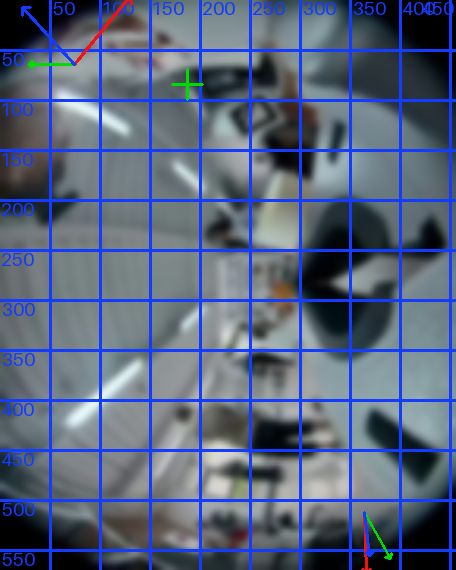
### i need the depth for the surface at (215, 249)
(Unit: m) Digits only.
4.48

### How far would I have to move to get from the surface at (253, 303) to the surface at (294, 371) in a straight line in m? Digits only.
2.46

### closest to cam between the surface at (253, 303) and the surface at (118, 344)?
surface at (118, 344)

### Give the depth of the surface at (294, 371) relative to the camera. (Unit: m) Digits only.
3.28

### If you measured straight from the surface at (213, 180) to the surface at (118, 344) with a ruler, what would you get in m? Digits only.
5.30

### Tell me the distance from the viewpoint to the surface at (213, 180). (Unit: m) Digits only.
4.04

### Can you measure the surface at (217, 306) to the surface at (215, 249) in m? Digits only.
2.09

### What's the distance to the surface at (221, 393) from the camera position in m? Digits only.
4.55

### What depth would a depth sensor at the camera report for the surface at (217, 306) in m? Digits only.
5.00

